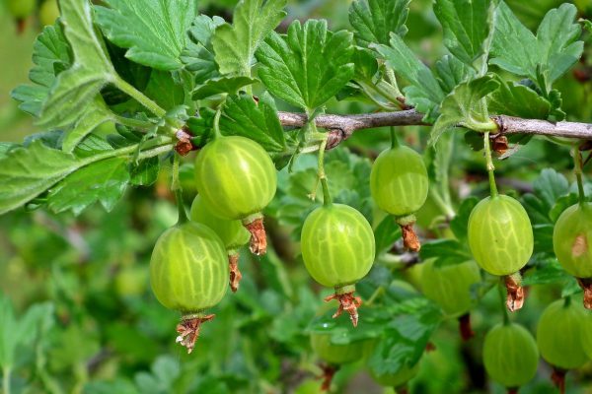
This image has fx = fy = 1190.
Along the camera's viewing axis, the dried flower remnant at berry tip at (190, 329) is 264 millimetres out.
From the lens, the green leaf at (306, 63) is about 270 millimetres away.
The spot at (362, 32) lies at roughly 286 millimetres from the camera.
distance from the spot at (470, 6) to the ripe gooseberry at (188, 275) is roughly 84 millimetres
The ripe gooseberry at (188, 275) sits 258 millimetres from the camera.
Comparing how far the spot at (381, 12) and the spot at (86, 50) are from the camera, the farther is the spot at (381, 12).
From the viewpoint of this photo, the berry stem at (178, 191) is 269 millimetres away.
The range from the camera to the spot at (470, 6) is 257 millimetres.
